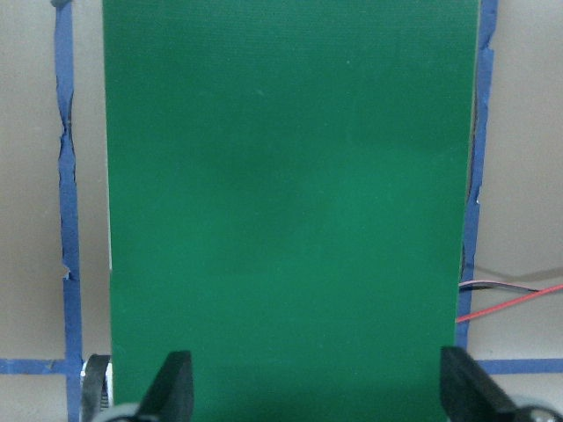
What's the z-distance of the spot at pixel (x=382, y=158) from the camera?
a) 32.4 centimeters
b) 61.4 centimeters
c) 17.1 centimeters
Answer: c
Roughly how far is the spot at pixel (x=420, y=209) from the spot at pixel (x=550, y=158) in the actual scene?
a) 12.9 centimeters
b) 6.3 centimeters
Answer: a
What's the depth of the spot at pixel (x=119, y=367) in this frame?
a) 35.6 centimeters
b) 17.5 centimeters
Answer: b
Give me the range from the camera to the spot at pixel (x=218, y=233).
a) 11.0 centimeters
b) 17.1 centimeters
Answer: b
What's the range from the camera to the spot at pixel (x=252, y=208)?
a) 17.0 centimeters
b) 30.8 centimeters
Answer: a
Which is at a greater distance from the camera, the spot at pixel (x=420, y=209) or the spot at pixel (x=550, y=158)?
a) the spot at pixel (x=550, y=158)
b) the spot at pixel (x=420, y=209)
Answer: a
